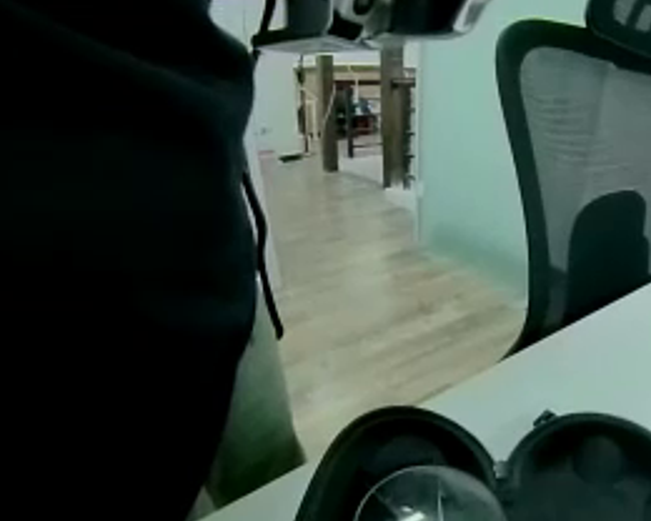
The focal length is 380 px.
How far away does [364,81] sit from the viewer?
4.017m

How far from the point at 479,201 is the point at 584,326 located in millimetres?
1800

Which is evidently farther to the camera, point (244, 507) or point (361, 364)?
point (361, 364)

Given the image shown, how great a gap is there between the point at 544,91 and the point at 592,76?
0.081 meters

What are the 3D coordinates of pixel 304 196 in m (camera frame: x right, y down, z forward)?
(-0.188, -0.552, 3.514)

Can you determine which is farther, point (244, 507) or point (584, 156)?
point (584, 156)

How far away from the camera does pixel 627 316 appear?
0.227 metres

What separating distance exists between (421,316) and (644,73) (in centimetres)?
132.2

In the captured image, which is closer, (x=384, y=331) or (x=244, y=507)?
(x=244, y=507)

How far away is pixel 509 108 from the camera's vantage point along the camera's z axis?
1.613 ft

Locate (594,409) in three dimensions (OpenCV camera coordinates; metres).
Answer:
(0.142, 0.074, 0.155)

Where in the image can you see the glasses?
[431,519]

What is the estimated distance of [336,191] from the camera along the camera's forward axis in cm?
356.4

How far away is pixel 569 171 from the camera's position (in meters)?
0.478

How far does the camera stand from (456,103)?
1894 mm

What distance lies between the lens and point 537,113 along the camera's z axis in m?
0.480

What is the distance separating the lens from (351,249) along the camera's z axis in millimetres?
2386

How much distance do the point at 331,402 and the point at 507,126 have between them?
104.1 centimetres
